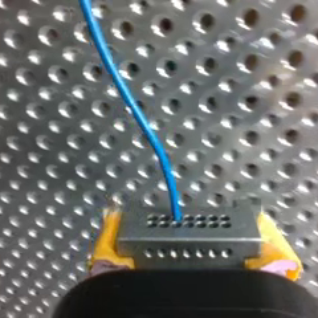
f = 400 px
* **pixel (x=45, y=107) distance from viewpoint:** 23.0 cm
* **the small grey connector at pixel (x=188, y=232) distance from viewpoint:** 11.4 cm
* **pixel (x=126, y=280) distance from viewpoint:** 8.3 cm
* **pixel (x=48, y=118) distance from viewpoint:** 23.3 cm
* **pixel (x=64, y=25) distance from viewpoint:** 20.4 cm
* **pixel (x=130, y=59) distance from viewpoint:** 20.3 cm
